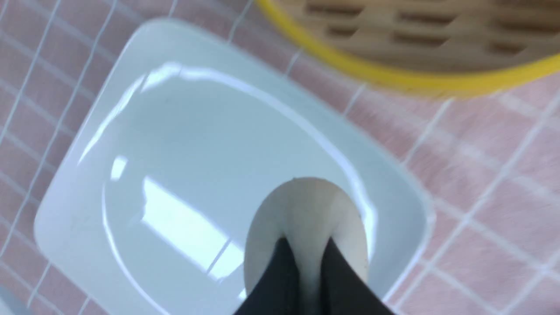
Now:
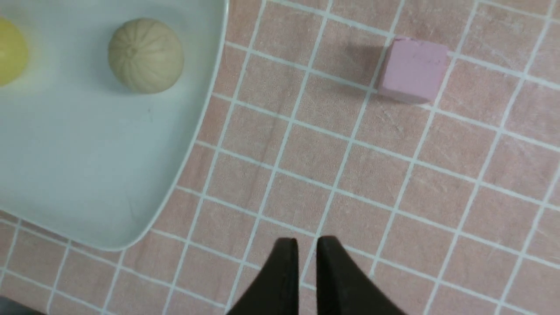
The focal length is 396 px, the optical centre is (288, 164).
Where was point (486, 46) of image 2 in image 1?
out of view
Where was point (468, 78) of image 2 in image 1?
out of view
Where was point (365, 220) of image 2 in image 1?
out of view
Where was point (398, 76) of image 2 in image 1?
out of view
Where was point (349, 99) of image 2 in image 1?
out of view
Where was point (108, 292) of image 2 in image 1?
out of view
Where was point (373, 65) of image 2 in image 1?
out of view
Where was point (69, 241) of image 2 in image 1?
out of view
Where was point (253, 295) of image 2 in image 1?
on the gripper
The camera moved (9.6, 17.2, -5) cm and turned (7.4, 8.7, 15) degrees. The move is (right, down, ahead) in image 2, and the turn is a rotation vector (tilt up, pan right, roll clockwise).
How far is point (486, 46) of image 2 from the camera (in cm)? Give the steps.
In image 1: out of view, so can't triangulate
Estimated depth ≈ 28.2 cm
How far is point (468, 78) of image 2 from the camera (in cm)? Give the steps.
In image 1: out of view, so can't triangulate
Estimated depth ≈ 28.7 cm
